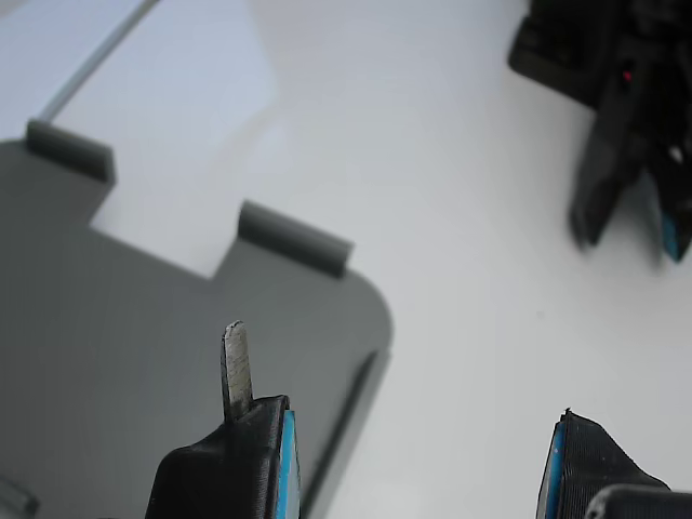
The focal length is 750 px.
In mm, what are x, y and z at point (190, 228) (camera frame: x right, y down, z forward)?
(-90, -26, 391)

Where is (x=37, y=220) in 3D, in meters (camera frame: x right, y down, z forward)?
(-0.155, -0.027, 0.328)

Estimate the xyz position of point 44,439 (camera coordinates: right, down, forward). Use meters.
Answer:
(-0.131, 0.068, 0.278)

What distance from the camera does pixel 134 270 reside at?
0.33 m

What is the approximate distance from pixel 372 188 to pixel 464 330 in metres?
0.10

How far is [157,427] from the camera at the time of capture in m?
0.29

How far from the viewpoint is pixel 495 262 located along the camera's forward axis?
1.388 ft

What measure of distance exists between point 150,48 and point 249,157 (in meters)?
0.11

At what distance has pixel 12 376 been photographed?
0.29m

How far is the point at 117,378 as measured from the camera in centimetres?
30.1

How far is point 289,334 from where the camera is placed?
0.33 meters

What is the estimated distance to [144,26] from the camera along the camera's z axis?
460mm

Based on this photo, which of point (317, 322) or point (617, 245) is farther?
point (617, 245)

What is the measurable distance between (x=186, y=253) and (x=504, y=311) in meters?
0.17

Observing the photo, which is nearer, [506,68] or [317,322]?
[317,322]

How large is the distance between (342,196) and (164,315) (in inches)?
5.61

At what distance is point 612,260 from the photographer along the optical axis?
0.44 meters

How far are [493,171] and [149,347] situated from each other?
247 millimetres

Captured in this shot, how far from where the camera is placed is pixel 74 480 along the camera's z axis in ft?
0.90

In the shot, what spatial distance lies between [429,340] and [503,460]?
75mm
